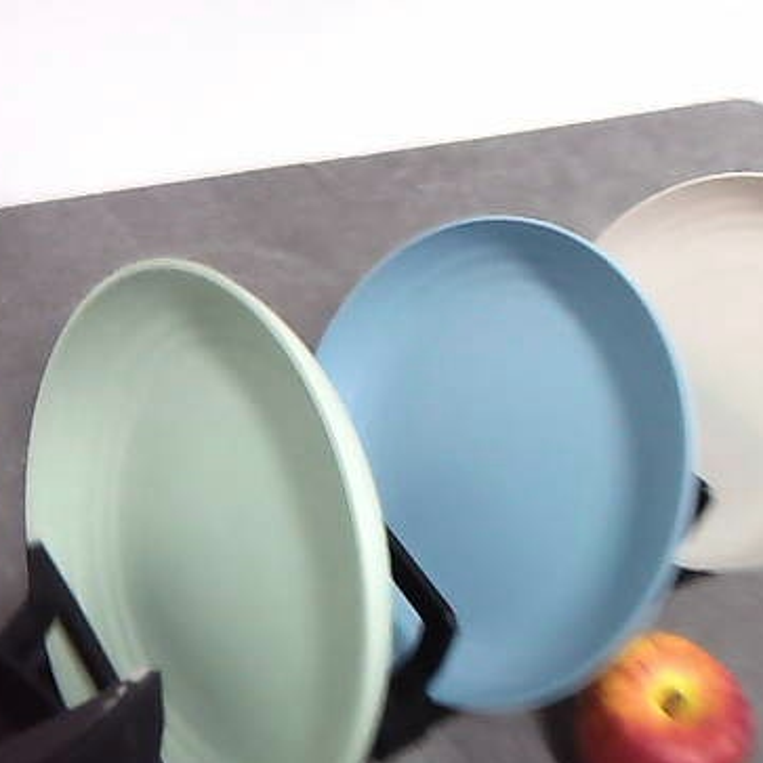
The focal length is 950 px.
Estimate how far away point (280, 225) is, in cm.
65.1
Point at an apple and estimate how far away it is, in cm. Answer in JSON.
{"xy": [667, 715], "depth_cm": 37.8}
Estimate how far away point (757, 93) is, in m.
1.024
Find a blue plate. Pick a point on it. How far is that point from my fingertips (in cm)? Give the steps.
Where the fingertips would meet: pixel (488, 698), depth ~ 13.3 cm
Blue plate: pixel (503, 368), depth ~ 41.4 cm
Forward = object depth - fingertip depth = 41.4 - 13.3 = 28.1 cm
Right of the fingertips ~ 0.6 cm
Down from the fingertips ~ -8.6 cm
Straight-line distance = sqrt(forward**2 + right**2 + down**2) = sqrt(28.1**2 + 0.6**2 + (-8.6)**2) = 29.4 cm
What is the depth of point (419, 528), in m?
0.436
